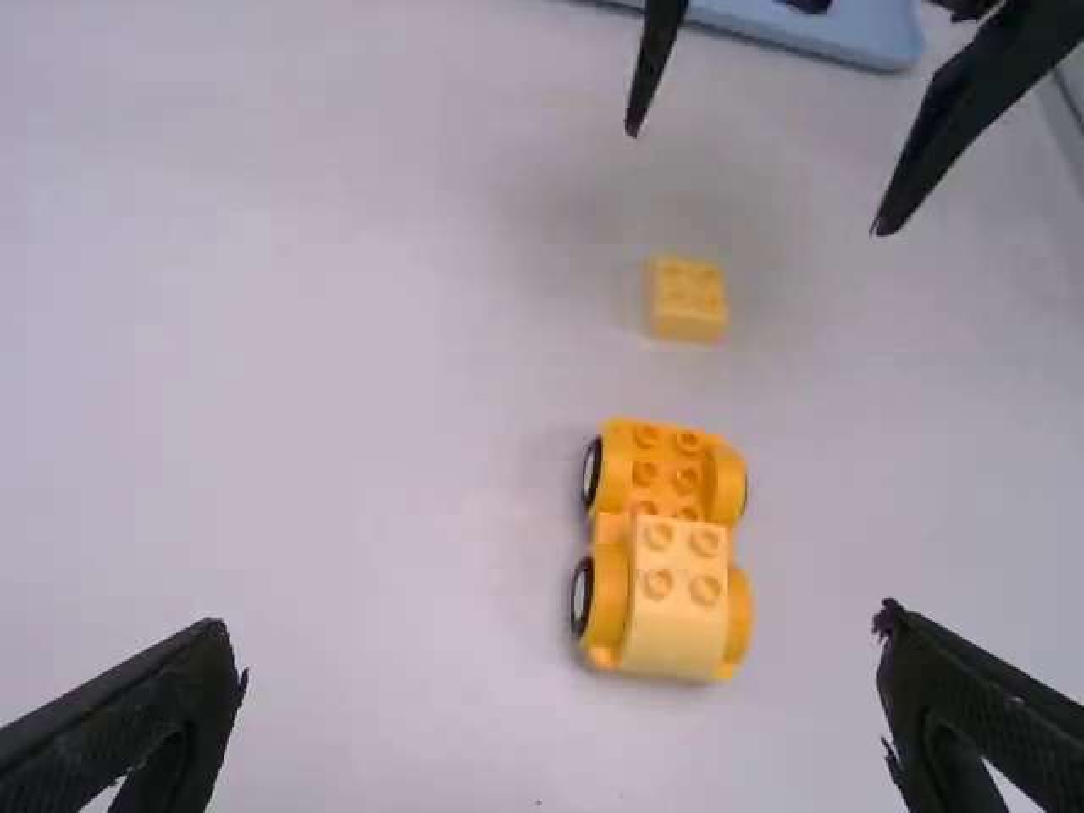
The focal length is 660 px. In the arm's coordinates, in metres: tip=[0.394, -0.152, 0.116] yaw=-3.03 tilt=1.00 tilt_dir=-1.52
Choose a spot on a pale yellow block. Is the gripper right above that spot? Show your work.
Pale yellow block: pixel (681, 593)
Spot straight below the gripper: (519, 743)
Offset right in the picture ~ 0.050 m
Offset up in the picture ~ 0.042 m
Picture right, in the arm's axes = (cos(yaw), sin(yaw)) = (cos(-3.03), sin(-3.03)) = (-0.994, -0.111)
Picture up, in the arm's axes = (-sin(yaw), cos(yaw)) = (0.111, -0.994)
Move = offset right * picture right + offset up * picture up = 0.050 * (-0.994, -0.111) + 0.042 * (0.111, -0.994) = (-0.045, -0.047) m
Target = tip + move = (0.394, -0.152) + (-0.045, -0.047) = (0.349, -0.199) m
Length of the move = sqrt((-0.045)**2 + (-0.047)**2) = 0.065 m
Lined up (within 0.02 m)? 0.065 >= 0.02, so no
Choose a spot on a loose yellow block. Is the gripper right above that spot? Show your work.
Loose yellow block: pixel (690, 297)
Spot straight below the gripper: (519, 743)
Offset right in the picture ~ 0.074 m
Offset up in the picture ~ 0.187 m
Picture right, in the arm's axes = (cos(yaw), sin(yaw)) = (cos(-3.03), sin(-3.03)) = (-0.994, -0.111)
Picture up, in the arm's axes = (-sin(yaw), cos(yaw)) = (0.111, -0.994)
Move = offset right * picture right + offset up * picture up = 0.074 * (-0.994, -0.111) + 0.187 * (0.111, -0.994) = (-0.053, -0.194) m
Target = tip + move = (0.394, -0.152) + (-0.053, -0.194) = (0.341, -0.346) m
Length of the move = sqrt((-0.053)**2 + (-0.194)**2) = 0.201 m
Lined up (within 0.02 m)? 0.201 >= 0.02, so no
